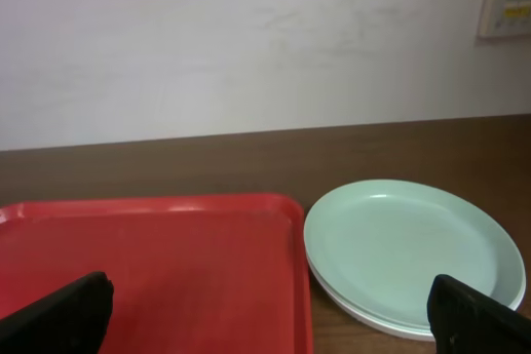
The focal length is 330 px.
forward reach from the gripper tips to the red tray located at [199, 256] (centimetres): 20.7
lateral gap from the fingertips to the white plate located at [395, 232] (centimetres): 12.9 to the right
approach-axis distance from the gripper tips to the white plate located at [395, 232] (centimetres): 21.1
the red tray offset left or right of the gripper (centimetres): 7.3 to the left
